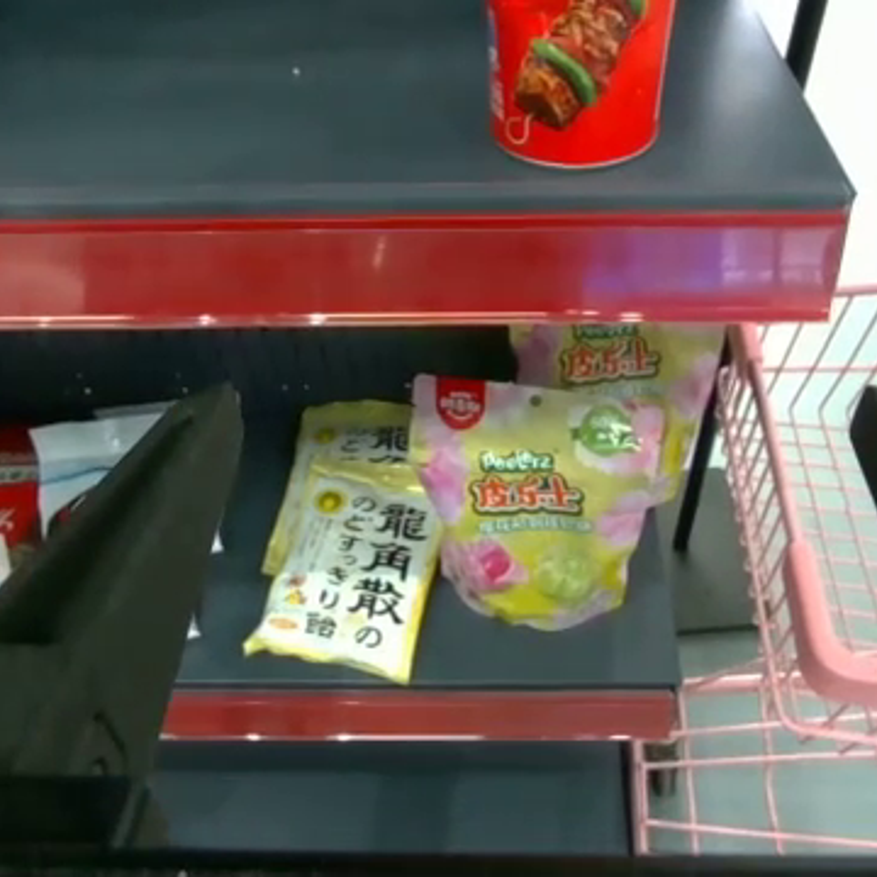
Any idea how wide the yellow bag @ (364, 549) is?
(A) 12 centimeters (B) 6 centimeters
(A)
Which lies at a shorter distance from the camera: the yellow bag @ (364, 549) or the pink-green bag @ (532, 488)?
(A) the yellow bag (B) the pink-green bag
(B)
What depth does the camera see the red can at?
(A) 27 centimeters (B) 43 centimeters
(A)
